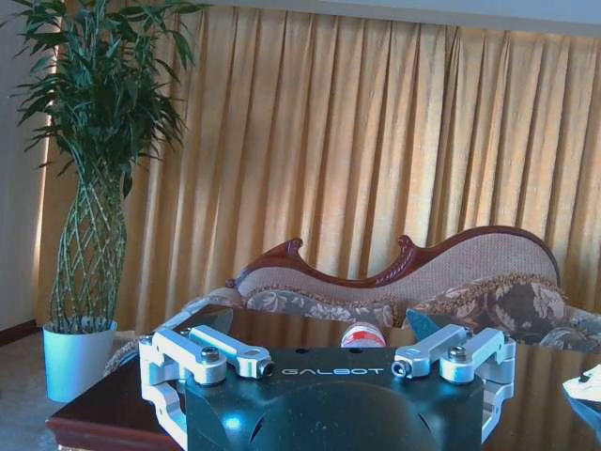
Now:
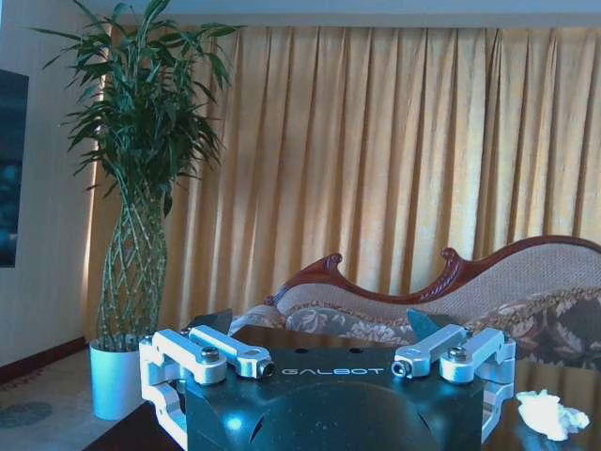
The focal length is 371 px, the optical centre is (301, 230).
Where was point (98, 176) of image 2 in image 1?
[51, 153]
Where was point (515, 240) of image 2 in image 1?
[464, 229]
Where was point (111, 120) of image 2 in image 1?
[67, 95]
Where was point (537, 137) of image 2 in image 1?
[489, 133]
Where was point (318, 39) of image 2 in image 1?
[285, 24]
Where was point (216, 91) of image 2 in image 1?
[180, 71]
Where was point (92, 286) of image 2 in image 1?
[44, 267]
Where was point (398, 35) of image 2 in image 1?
[364, 25]
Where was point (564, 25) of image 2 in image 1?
[517, 28]
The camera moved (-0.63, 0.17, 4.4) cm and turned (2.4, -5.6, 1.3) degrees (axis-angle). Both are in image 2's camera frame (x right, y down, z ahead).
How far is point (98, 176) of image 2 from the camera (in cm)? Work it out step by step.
Match in image 1: (51, 153)
Lens distortion: small
Without the rotation = (51, 153) rotated by (-2.4, 5.6, -1.3) degrees = (101, 178)
Disparity in x = 101 − 98 = 3 px, too small to triangulate
Estimated depth ≈ 264.4 cm
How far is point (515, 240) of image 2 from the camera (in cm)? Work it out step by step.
Match in image 1: (464, 229)
Lens distortion: small
Without the rotation = (464, 229) rotated by (-2.4, 5.6, -1.3) degrees = (510, 241)
Disparity in x = 510 − 515 = -5 px, too small to triangulate
Estimated depth ≈ 231.7 cm
